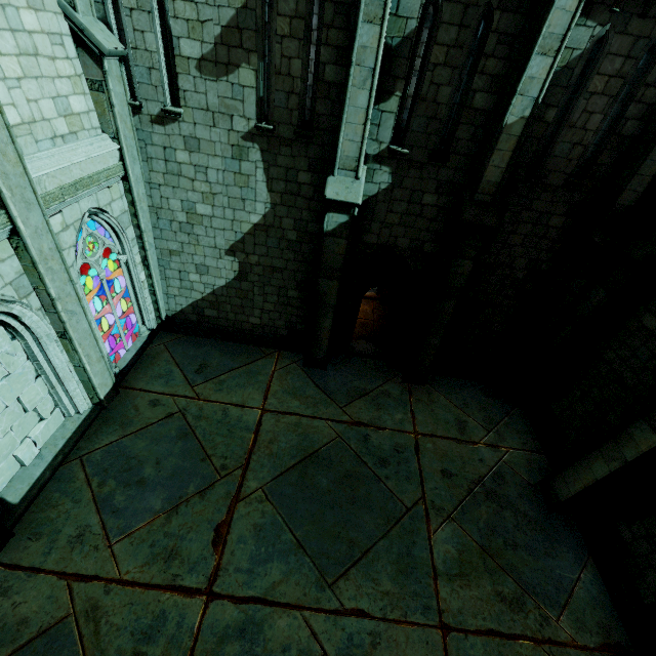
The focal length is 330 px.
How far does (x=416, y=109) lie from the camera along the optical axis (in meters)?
7.00

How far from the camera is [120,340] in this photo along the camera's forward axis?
9672 millimetres

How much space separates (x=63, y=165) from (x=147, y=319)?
5051 mm

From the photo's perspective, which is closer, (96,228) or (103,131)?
(103,131)

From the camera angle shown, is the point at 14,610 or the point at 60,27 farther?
the point at 60,27

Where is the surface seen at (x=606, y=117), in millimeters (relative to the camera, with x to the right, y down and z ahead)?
(5780, -4375, 6812)

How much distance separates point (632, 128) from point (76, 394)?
1363 centimetres

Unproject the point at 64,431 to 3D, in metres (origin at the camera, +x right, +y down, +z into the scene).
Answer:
(-6.15, 2.40, 7.65)

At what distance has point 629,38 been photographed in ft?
19.9

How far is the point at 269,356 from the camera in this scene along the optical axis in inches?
416

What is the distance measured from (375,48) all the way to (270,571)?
395 inches

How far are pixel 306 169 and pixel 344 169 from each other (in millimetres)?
1039

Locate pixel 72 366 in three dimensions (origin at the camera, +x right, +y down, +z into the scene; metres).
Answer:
(-5.77, 0.87, 7.40)

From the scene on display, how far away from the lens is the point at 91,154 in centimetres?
667

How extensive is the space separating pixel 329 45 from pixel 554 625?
12.0 meters

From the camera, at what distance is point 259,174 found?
8055 millimetres

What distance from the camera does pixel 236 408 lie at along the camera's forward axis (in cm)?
889

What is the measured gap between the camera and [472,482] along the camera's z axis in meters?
8.21

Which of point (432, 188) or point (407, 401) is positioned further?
point (407, 401)

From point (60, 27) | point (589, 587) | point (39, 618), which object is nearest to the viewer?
point (39, 618)

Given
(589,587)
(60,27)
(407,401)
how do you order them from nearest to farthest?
(60,27), (589,587), (407,401)

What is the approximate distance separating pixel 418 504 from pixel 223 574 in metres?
4.34

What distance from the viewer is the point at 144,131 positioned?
7707mm
